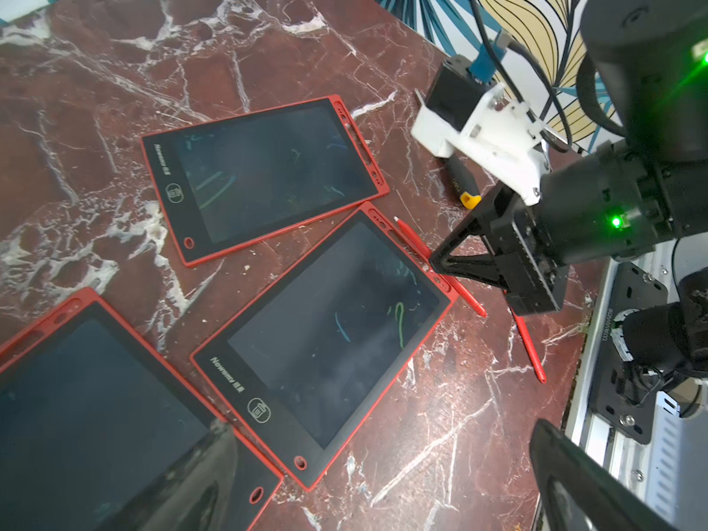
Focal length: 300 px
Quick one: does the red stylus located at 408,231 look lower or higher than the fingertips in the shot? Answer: higher
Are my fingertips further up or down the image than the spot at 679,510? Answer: up
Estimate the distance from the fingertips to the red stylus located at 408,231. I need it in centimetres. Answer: 26.3 centimetres
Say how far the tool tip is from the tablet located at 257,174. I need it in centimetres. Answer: 29.7 centimetres
